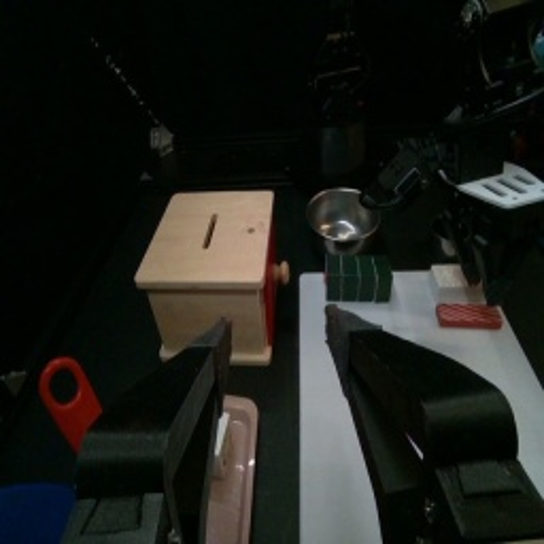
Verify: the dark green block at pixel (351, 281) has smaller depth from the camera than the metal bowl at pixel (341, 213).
Yes

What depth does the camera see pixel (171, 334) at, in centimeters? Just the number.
44.0

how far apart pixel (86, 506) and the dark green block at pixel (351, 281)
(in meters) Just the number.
0.440

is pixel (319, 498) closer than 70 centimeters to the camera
Yes

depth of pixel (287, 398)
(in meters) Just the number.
0.407

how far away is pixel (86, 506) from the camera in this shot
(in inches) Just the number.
2.7

